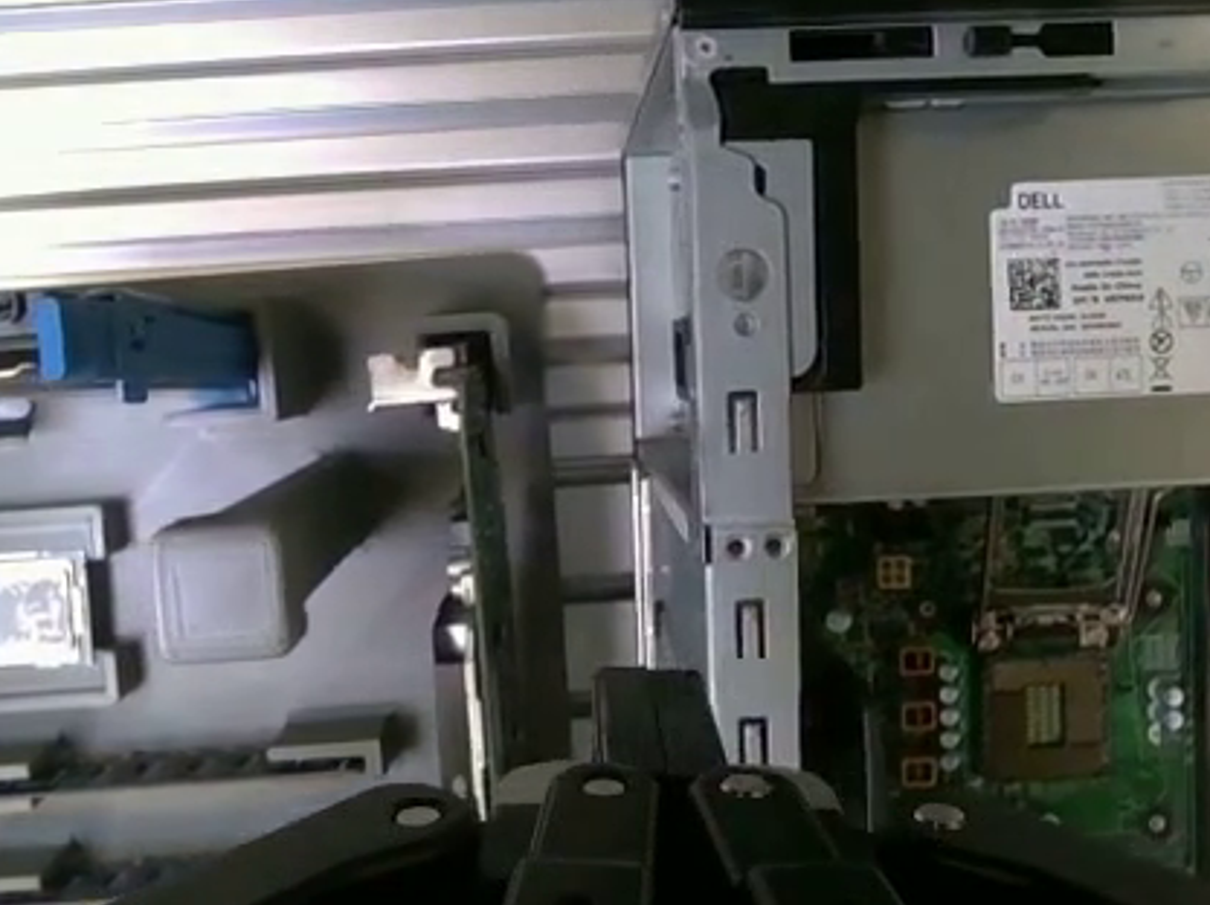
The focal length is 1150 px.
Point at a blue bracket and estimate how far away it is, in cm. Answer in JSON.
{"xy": [137, 343], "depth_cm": 24.9}
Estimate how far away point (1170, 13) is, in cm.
21.0
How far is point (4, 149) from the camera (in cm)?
37.3
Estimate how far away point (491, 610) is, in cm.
31.5
